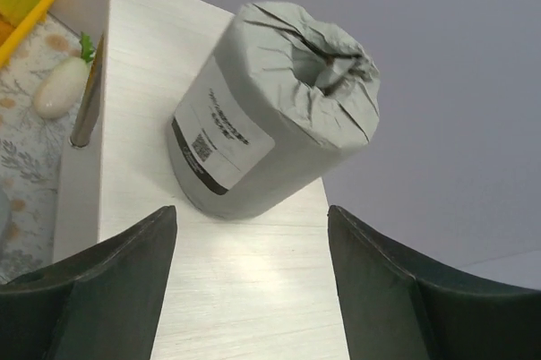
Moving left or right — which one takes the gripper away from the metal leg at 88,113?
right
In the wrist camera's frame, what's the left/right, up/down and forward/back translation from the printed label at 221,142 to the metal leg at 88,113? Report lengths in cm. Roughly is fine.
left by 20 centimetres / up by 6 centimetres / forward by 25 centimetres
